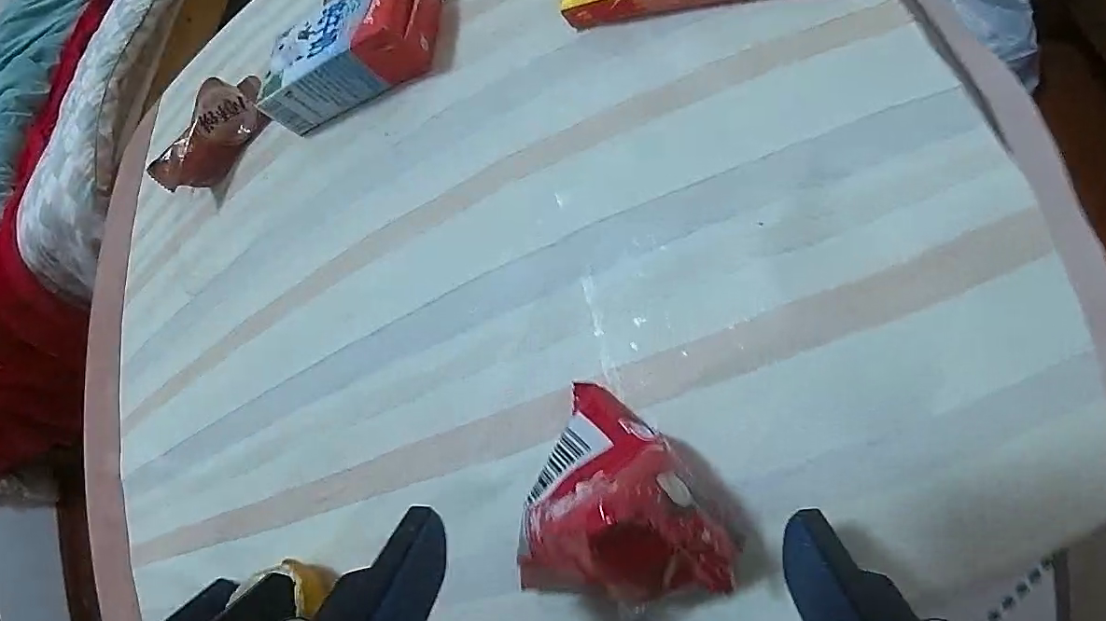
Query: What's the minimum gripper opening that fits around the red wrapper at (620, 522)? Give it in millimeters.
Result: My estimate is 43 millimeters.
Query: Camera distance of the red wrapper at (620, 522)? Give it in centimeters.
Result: The depth is 12.3 centimeters.
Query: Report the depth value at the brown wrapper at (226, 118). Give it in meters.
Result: Approximately 0.247 meters.
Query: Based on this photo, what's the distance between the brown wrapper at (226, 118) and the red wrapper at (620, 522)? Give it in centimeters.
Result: Close to 30.4 centimeters.
